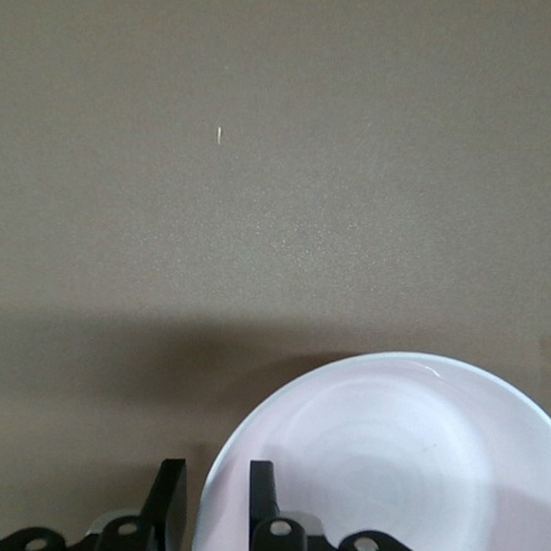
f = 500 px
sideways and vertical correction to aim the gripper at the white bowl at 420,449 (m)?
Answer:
Right: 0.072m, then up: 0.008m.
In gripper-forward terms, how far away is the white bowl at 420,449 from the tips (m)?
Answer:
Approx. 0.015m.
